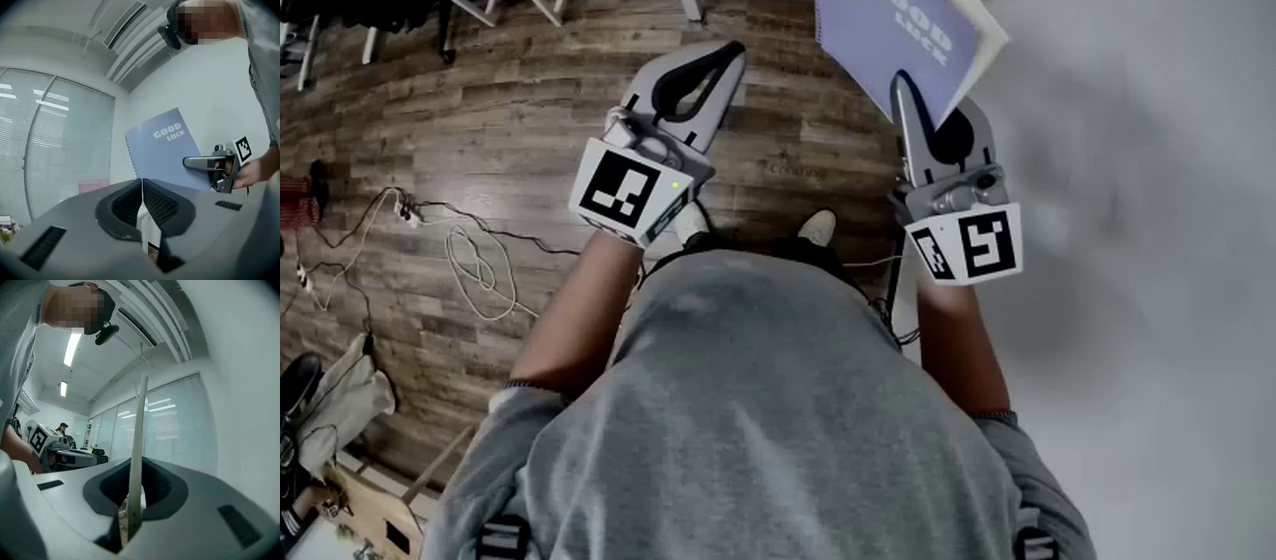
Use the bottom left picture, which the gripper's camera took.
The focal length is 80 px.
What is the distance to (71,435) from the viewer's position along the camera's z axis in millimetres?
3532

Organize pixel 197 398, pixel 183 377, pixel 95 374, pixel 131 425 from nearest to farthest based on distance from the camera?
pixel 197 398 < pixel 183 377 < pixel 131 425 < pixel 95 374

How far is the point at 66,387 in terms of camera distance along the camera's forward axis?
9.908 feet

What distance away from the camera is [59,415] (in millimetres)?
3192

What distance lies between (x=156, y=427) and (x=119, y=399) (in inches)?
60.97

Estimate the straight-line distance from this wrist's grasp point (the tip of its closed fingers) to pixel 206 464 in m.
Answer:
1.149

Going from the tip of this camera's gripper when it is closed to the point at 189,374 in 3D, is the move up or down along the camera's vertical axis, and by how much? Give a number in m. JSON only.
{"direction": "up", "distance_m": 0.805}

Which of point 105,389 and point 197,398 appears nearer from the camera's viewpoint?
point 197,398

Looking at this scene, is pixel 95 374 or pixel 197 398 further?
pixel 95 374

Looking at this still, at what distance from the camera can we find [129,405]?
2.003 m

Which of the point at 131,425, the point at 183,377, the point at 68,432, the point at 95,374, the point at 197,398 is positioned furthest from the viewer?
the point at 68,432

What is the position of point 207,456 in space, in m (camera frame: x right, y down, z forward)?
(0.807, 0.434, 0.793)

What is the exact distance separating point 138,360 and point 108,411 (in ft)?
6.157

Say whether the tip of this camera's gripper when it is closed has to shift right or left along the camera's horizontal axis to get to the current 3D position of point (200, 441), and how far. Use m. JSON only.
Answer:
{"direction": "right", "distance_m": 0.766}

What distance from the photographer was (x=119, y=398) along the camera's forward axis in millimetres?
2404

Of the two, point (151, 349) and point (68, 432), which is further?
point (68, 432)

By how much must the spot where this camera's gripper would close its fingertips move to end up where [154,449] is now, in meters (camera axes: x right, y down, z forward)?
(0.238, 0.421, 1.183)

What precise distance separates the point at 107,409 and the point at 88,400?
2.287 m

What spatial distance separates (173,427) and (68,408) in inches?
193.49

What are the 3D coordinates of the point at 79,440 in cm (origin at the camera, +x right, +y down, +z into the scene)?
(-323.0, 112.1, 376.7)

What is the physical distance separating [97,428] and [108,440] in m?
1.100

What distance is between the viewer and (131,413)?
1.875 meters

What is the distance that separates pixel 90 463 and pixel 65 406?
5.055 metres

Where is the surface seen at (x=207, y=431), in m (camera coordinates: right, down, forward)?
(0.836, 0.149, 0.876)

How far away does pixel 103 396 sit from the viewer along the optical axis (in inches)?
135.49

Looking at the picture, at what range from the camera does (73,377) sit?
2.536 meters

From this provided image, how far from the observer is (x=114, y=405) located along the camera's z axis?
97.80 inches
